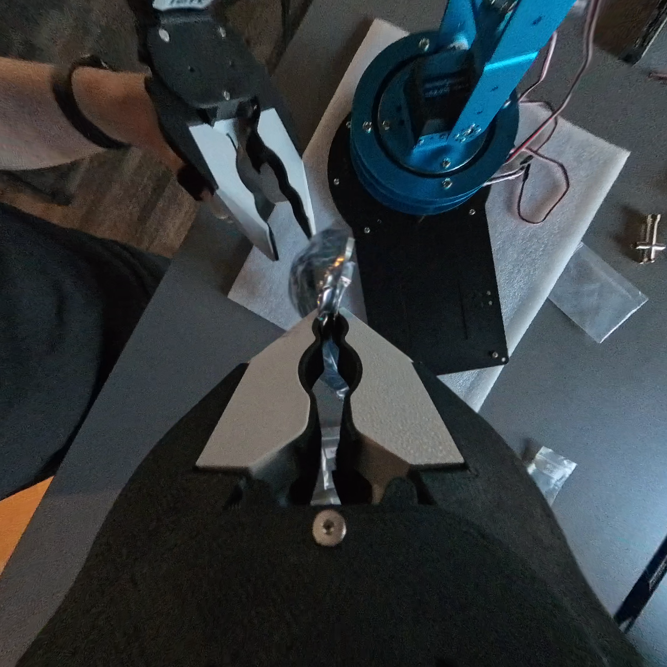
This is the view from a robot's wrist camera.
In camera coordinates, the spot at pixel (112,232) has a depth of 135.9 cm.
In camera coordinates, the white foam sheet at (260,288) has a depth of 28.5 cm.
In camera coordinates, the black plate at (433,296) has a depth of 27.5 cm.
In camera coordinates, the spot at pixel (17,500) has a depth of 135.3 cm.
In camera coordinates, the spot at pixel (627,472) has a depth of 28.3 cm.
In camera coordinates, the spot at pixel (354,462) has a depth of 7.4 cm.
